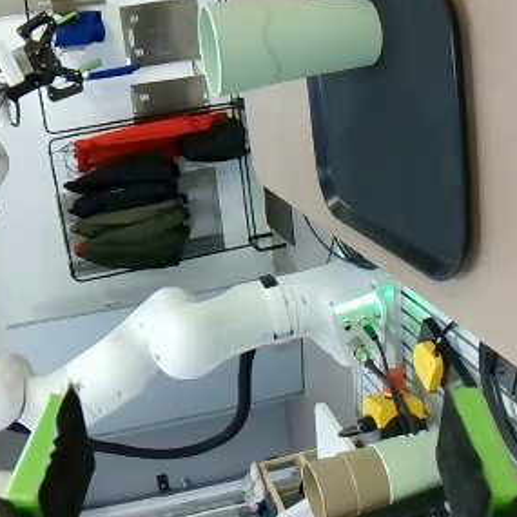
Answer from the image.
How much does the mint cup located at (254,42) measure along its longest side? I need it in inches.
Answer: Somewhere around 6.8 in.
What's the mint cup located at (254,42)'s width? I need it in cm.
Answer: 7.1 cm, roughly.
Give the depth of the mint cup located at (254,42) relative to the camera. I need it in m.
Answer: About 0.542 m from the camera.
